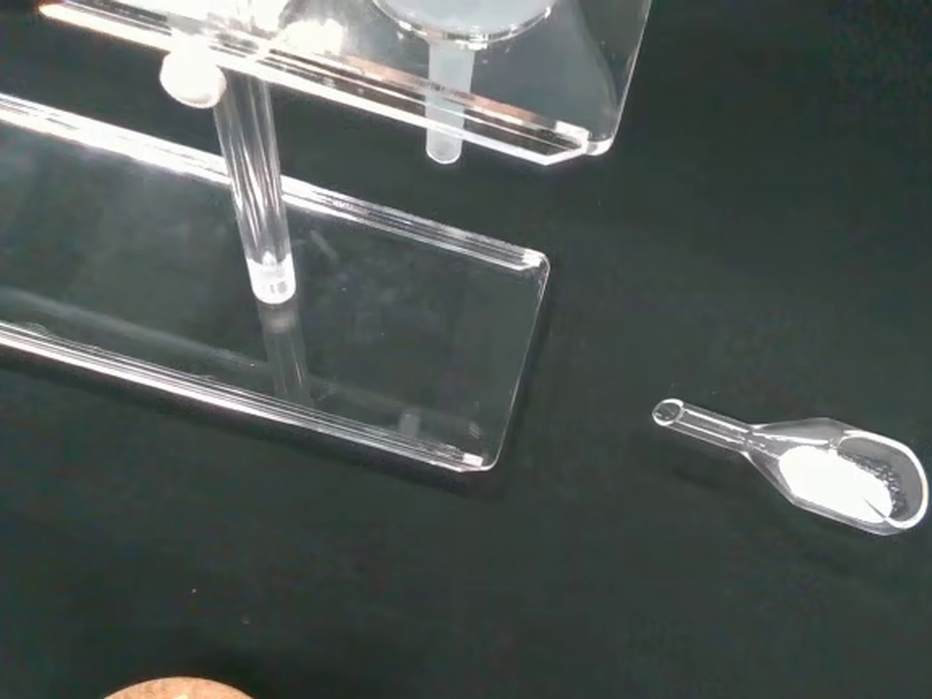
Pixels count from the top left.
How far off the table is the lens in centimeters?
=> It's 34.8 cm up.
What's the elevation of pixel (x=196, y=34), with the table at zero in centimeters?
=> Its height is 17.9 cm.
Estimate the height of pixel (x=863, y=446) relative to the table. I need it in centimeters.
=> Its height is 1.7 cm.
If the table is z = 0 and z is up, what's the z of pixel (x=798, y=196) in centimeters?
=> Its height is 0.0 cm.
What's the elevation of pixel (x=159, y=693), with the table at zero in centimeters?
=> Its height is 2.4 cm.
